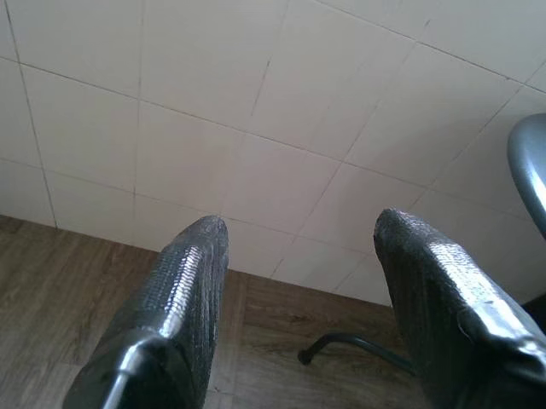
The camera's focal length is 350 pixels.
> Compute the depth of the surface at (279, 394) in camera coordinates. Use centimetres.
77 cm.
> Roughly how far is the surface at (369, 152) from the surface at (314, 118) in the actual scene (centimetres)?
13 cm.
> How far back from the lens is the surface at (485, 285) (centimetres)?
6 cm.
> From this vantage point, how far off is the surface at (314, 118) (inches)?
23 in.
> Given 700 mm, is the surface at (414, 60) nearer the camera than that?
Yes.
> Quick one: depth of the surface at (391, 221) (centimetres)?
9 cm.
